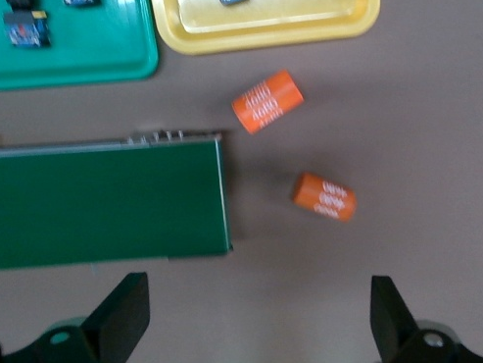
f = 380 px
Operator: I'd like to know the vertical offset, gripper frame, from my fingers' line to the orange cylinder at column 273, row 96.
Robot: 9 centimetres up.
Operator: How much further along its pointing direction must the tool tip go to reach the level of the orange cylinder at column 273, row 96?
Robot: 31 centimetres.
